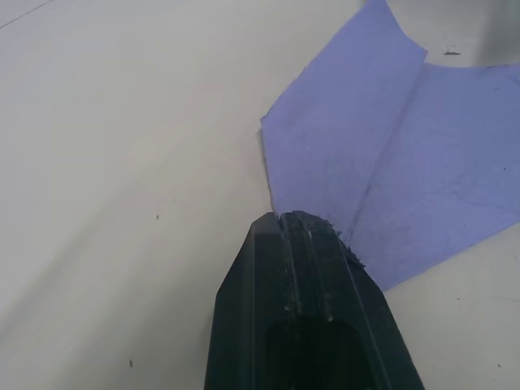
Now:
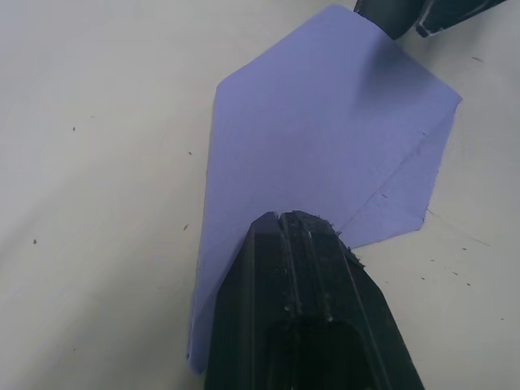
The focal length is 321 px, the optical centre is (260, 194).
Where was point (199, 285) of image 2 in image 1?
hidden
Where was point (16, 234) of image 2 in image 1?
[88, 227]
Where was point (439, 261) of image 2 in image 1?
out of view
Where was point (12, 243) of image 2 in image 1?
[84, 236]
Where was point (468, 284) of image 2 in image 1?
out of view
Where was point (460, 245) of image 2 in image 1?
out of view
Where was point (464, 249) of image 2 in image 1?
out of view
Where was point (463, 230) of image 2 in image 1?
out of view
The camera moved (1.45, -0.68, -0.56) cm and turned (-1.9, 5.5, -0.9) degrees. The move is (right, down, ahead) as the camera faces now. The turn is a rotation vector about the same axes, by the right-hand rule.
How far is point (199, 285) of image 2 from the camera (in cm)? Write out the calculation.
In image 1: hidden, so can't triangulate
Estimated depth ≈ 9.3 cm
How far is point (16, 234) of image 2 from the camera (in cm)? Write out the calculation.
In image 1: (88, 227)
Lens distortion: small
Without the rotation = (88, 227) rotated by (1.9, -5.5, 0.9) degrees = (46, 215)
Parallax in x = 46 - 16 = 30 px
Pixels from centre = 46 - 260 = -214 px
Depth = (focal length × move right - pixels from centre × move ahead) / parallax = (321 × 1.45 - (-214) × (-0.56)) / 30 = (465.45 - 119.84) / 30 = 345.61 / 30 = 11.5 cm
